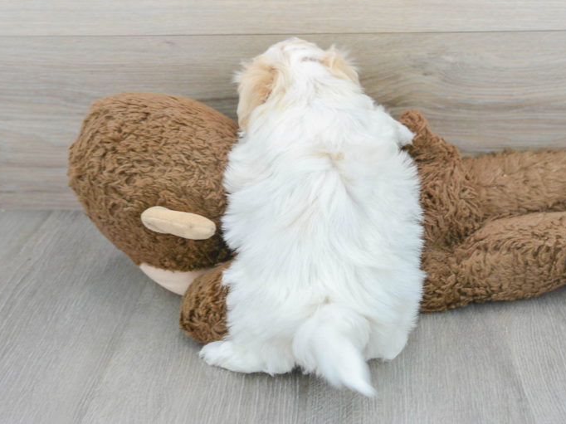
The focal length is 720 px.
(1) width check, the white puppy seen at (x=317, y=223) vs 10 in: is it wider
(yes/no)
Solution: No.
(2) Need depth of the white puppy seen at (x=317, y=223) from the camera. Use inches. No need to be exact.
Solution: Close to 21 in.
